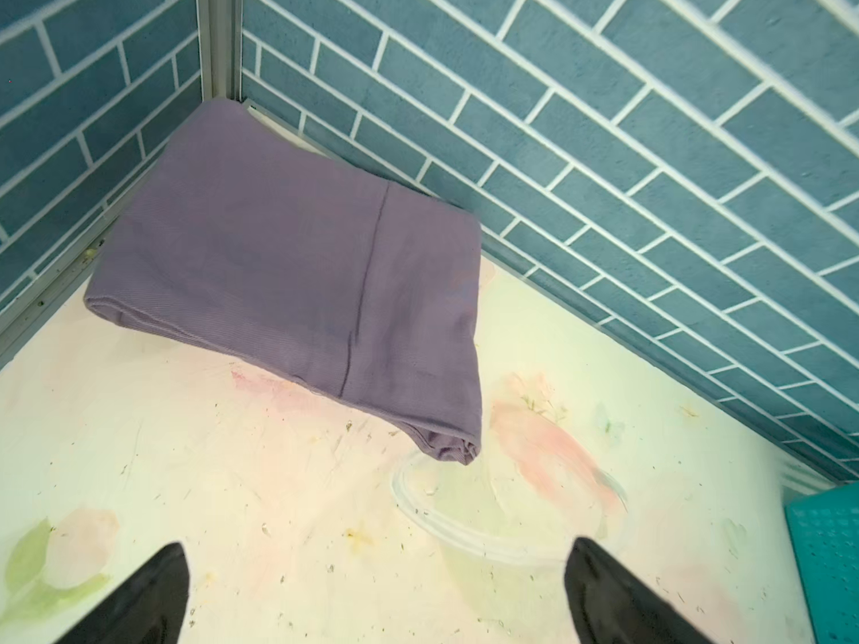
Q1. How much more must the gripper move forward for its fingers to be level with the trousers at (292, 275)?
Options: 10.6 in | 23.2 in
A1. 10.6 in

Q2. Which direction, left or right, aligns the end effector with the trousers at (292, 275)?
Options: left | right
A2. left

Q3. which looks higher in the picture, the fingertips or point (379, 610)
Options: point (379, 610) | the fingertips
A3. the fingertips

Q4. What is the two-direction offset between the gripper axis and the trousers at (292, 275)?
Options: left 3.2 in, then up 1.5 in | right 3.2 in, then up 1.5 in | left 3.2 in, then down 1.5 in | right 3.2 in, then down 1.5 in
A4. left 3.2 in, then down 1.5 in

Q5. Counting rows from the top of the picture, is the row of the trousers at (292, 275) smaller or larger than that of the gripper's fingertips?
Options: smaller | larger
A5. smaller

